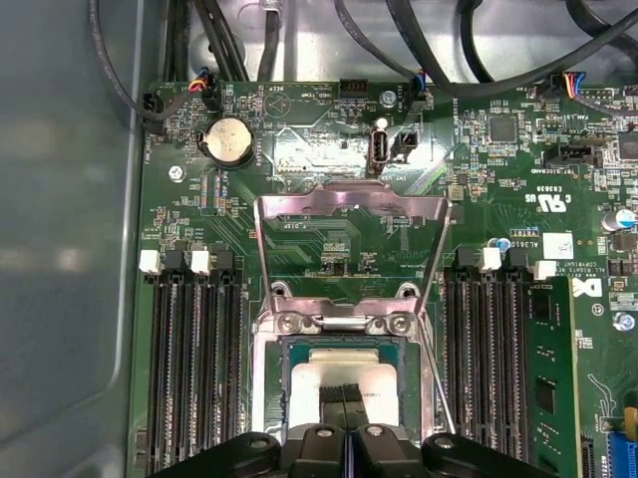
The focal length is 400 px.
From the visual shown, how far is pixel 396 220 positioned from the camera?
0.570ft

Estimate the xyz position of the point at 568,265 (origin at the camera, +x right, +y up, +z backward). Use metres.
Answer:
(0.110, -0.010, -0.172)

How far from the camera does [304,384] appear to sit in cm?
15.9

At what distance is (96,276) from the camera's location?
0.148 meters

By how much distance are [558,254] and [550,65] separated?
83 mm

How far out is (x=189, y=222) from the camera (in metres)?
0.175

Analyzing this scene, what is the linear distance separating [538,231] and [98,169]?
0.184 metres

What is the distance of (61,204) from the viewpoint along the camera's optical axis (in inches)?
5.02

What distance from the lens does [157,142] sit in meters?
0.179

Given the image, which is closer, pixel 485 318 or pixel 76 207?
pixel 76 207

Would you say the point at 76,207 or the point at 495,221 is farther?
the point at 495,221

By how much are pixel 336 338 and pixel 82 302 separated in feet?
0.316

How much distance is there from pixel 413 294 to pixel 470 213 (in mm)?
44

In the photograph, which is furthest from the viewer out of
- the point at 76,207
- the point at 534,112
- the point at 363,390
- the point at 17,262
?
the point at 534,112

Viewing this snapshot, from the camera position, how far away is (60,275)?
0.417 ft

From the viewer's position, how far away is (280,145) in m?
0.178

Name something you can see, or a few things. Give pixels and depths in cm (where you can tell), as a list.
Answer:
- cpu cover (266, 249)
- thin metal locking lever (430, 363): 16.6 cm

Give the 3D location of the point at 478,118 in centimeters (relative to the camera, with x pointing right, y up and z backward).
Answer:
(7.3, 5.7, -17.9)
